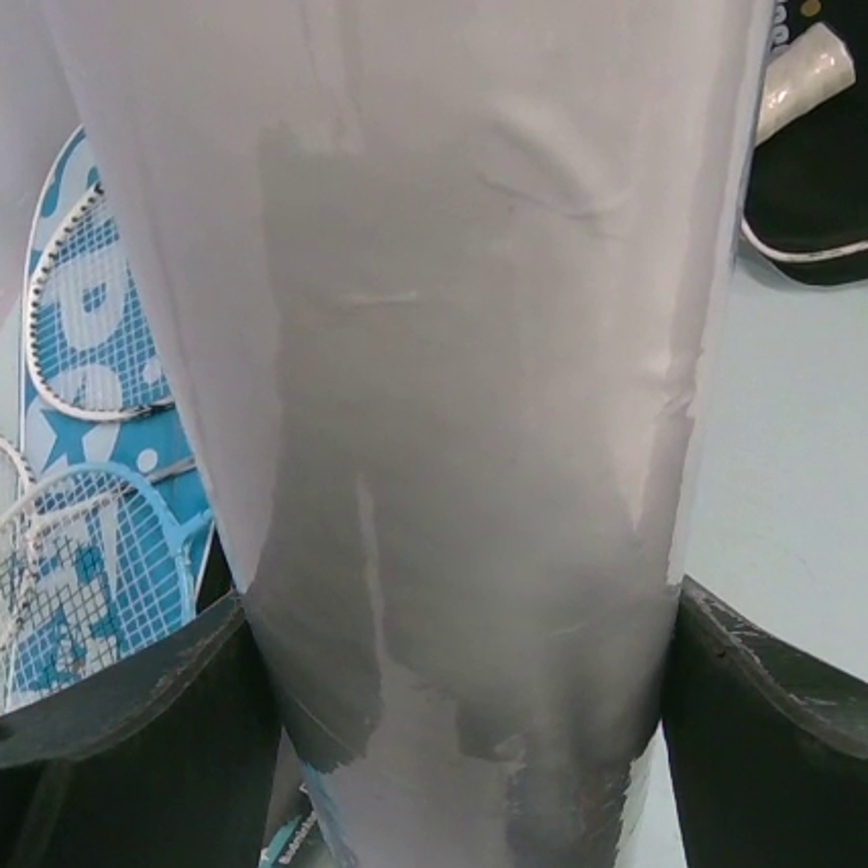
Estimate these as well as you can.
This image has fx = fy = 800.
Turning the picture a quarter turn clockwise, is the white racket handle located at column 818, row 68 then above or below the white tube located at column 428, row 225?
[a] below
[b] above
[a] below
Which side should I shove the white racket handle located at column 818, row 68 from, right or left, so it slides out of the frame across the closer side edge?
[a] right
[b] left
[b] left
